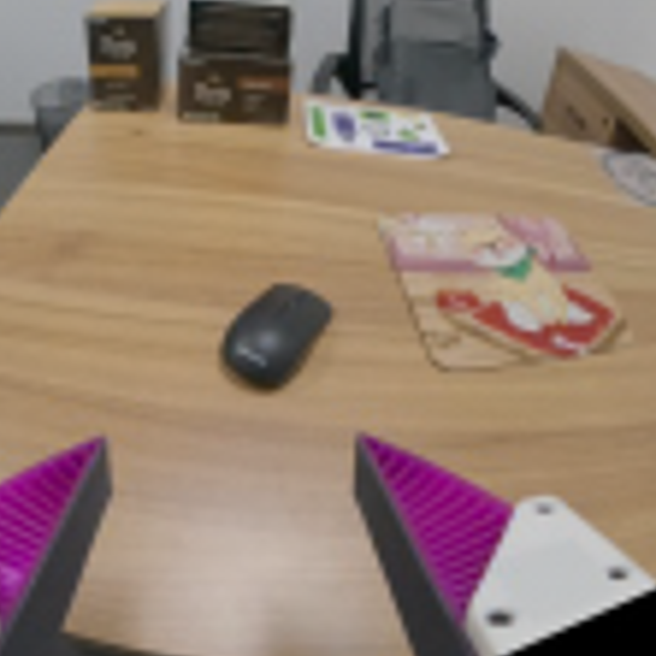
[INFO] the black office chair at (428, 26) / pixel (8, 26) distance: 156.5 cm
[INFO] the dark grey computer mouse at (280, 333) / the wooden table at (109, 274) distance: 17.3 cm
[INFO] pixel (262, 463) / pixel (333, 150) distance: 43.4 cm
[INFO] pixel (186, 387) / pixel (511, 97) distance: 130.8 cm
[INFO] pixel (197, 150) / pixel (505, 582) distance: 59.6 cm
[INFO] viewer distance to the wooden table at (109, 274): 43.1 cm
